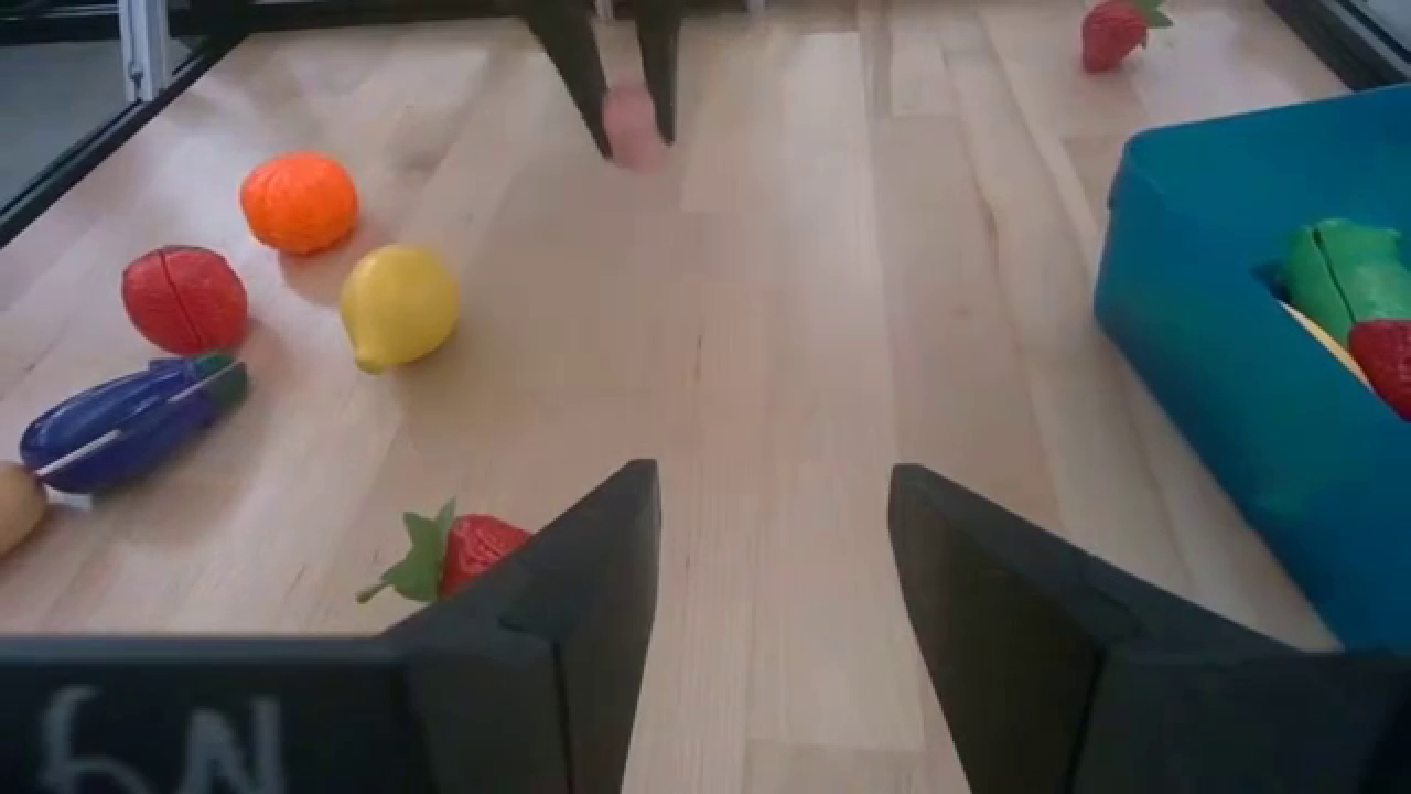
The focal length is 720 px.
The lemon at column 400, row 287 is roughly 44 mm across.
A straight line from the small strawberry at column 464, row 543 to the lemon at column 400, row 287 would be 117 mm long.
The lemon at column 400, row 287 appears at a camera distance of 277 mm.
